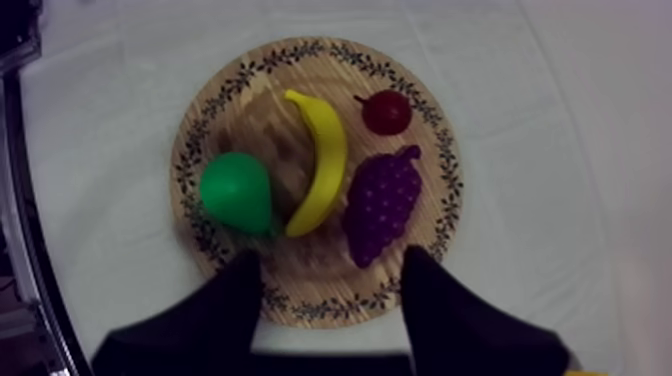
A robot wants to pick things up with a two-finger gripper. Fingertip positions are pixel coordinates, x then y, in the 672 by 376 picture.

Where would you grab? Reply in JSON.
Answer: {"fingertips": [[303, 160], [350, 160]]}

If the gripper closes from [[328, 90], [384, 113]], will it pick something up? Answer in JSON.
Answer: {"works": false, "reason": "finger_hits_object"}

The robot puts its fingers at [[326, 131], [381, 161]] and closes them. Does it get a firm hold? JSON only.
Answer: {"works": false, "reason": "misses"}

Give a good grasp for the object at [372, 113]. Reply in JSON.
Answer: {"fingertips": [[361, 92], [403, 141]]}

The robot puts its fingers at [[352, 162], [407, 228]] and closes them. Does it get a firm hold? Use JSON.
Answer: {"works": true}

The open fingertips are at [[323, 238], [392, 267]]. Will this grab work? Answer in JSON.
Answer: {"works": false, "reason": "off_balance"}

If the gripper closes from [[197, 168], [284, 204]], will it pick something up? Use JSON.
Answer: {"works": true}

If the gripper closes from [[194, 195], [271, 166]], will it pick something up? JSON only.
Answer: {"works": true}

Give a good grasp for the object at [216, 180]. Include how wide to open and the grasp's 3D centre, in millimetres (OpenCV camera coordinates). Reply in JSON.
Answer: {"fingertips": [[197, 213], [279, 175]], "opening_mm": 84, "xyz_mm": [-100, 5, 348]}

